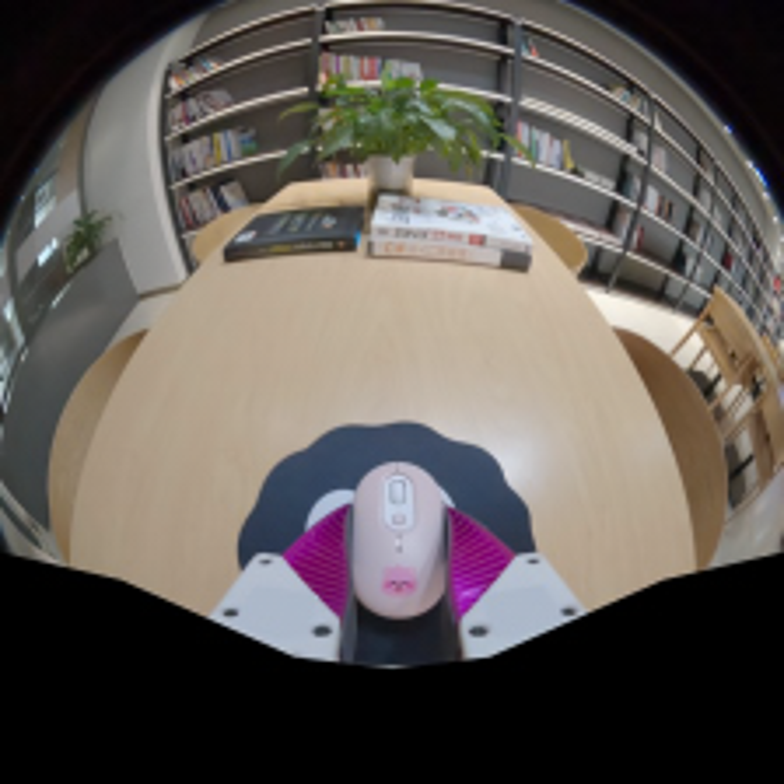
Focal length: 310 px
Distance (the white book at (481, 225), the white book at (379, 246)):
17.6 cm
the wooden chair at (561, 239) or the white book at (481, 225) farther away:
The wooden chair
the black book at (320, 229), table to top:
3.0 cm
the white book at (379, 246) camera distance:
43.8 cm
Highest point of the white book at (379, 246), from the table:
2.3 cm
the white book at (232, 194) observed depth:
154.7 cm
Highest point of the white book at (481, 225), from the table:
5.3 cm
